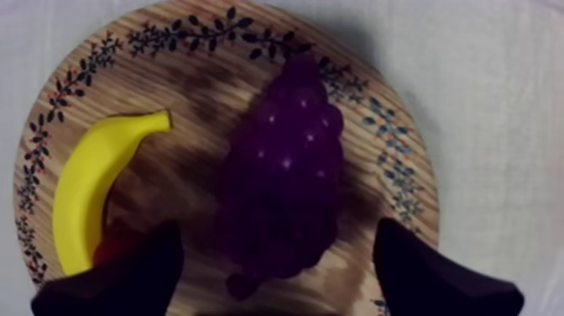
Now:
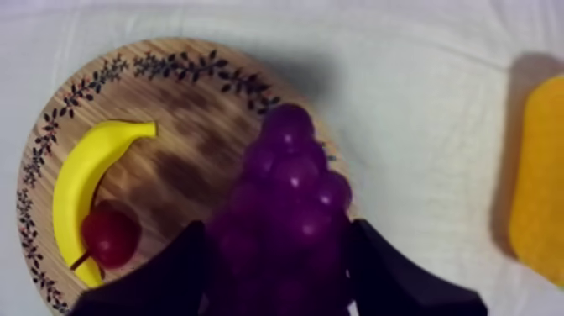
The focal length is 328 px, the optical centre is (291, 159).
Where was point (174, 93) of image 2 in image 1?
[188, 70]
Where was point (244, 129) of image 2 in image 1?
hidden
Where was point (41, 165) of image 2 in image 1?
[36, 185]
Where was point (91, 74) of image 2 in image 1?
[77, 63]
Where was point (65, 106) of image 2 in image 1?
[51, 109]
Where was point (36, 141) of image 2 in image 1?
[26, 158]
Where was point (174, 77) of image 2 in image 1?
[184, 49]
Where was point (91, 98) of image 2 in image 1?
[82, 93]
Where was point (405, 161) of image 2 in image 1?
[481, 124]
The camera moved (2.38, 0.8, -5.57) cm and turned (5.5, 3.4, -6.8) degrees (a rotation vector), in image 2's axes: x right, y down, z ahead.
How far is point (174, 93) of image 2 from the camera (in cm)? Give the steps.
Same point in image 1: (188, 70)
Lens distortion: too large to triangulate
Estimated depth: about 23.2 cm
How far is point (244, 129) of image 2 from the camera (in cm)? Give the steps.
Same point in image 1: hidden, so can't triangulate
Estimated depth: about 23.7 cm
